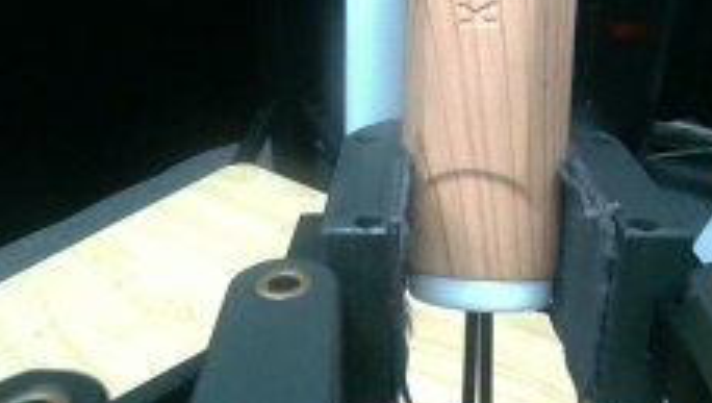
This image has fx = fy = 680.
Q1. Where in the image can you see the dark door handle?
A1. I can't spot any dark door handle.

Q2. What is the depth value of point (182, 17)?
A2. Around 144.5 centimeters.

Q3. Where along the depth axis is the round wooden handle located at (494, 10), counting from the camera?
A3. 8.5 centimeters, roughly.

